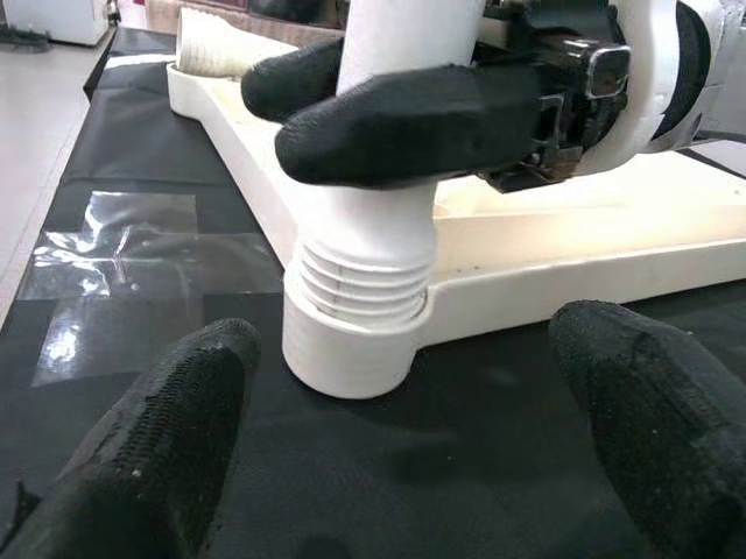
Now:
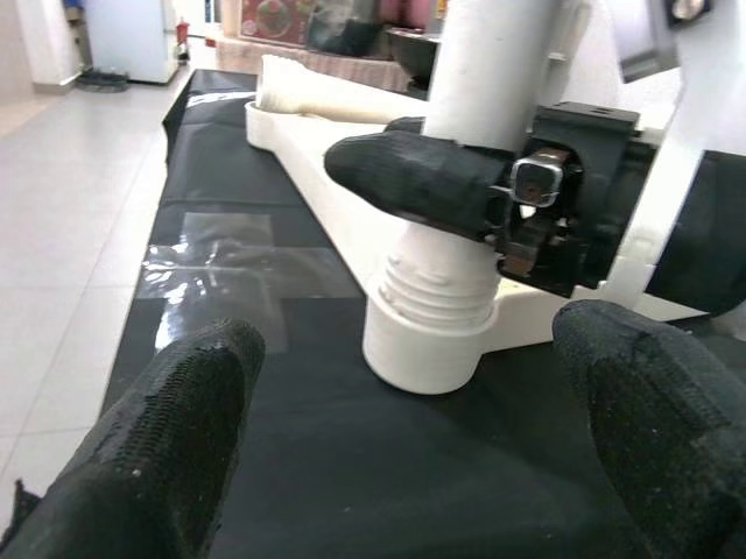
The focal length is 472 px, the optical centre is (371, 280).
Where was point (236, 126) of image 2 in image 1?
[159, 91]
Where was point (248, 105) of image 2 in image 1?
[169, 67]
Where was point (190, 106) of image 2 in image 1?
[108, 68]
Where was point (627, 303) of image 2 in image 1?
hidden
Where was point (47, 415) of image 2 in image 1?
out of view
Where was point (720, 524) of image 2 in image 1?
on the gripper
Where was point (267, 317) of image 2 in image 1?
[183, 317]
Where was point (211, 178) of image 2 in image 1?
[127, 153]
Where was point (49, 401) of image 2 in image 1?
out of view
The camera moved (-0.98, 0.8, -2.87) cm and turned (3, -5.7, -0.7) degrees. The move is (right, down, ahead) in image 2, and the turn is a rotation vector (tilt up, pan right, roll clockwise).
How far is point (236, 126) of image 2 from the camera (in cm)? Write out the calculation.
Match in image 1: (159, 91)
Lens distortion: small
Without the rotation = (159, 91) rotated by (-3, 5.7, 0.7) degrees = (219, 123)
Parallax in x = 219 − 236 = -17 px
Pixels from centre = 219 − 371 = -152 px
Depth = (focal length × move right − pixels from centre × move ahead) ÷ parallax = (472 × (-0.98) − (-152) × (-2.87)) ÷ (-17) = (-462.56 − 436.24) ÷ (-17) = -898.8 ÷ (-17) = 52.9 cm
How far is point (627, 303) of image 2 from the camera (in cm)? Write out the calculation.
Match in image 1: hidden, so can't triangulate
Depth by eye ≈ 13.7 cm
